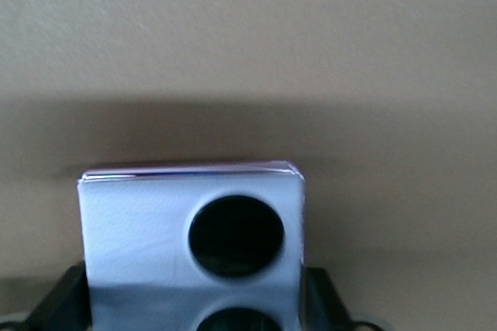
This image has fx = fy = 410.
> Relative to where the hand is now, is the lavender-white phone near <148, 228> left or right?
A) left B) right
A)
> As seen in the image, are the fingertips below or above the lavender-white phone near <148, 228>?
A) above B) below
B)
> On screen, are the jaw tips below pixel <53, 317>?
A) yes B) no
B)
